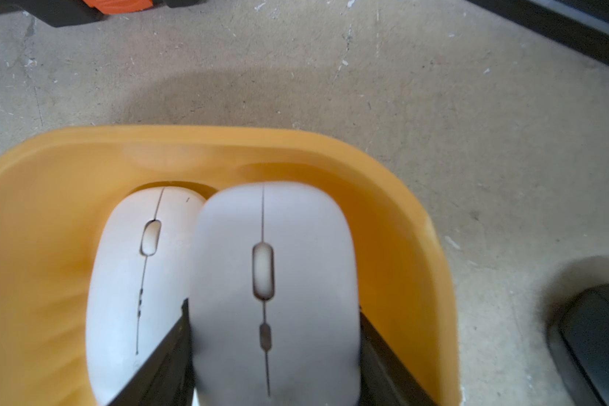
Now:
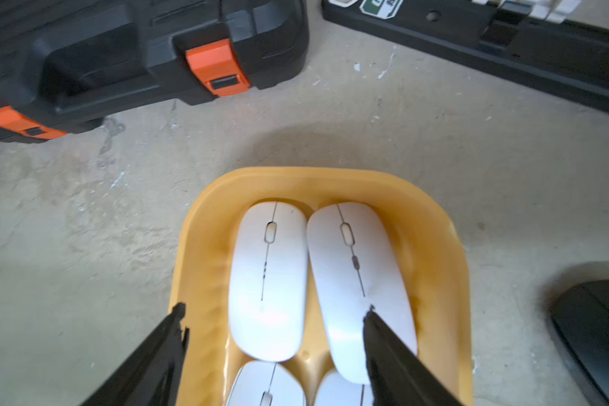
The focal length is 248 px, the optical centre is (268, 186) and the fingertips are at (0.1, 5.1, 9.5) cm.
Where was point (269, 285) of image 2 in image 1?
[147, 327]
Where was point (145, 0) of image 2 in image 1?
out of view
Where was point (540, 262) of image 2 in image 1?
[541, 259]
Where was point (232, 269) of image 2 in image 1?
[88, 302]
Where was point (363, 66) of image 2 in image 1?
out of view
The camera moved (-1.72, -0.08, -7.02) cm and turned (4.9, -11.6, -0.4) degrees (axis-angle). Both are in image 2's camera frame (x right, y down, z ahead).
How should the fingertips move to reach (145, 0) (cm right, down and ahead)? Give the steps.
Match in image 1: out of view, so can't triangulate
Depth by eye ~ 19.3 cm
Right of the camera ~ -9.7 cm
Down from the camera ~ -13.5 cm
Offset = (right, down, depth) - fingertips = (-9.7, -13.5, 19.3) - (0.1, 5.1, 9.5) = (-9.8, -18.6, 9.8) cm
Between the fingers? no
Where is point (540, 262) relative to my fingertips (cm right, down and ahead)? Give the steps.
Match in image 1: (541, 259)
Lens distortion: small
Without the rotation = (541, 259) rotated by (-4.9, 11.6, 0.4) degrees = (701, 314)
Shift in x = 701 - 540 = 161 px
Pixels from centre = 701 - 268 = 433 px
Depth = (focal length * move right - pixels from centre * move ahead) / shift = (248 * (-1.72) - 433 * (-7.02)) / 161 = (-426.56 - (-3039.66)) / 161 = 2613.1 / 161 = 16.2 cm
Right of the camera ~ 17.9 cm
Down from the camera ~ 4.7 cm
Offset = (right, down, depth) - fingertips = (17.9, 4.7, 16.2) - (0.1, 5.1, 9.5) = (17.8, -0.4, 6.7) cm
Between the fingers? no
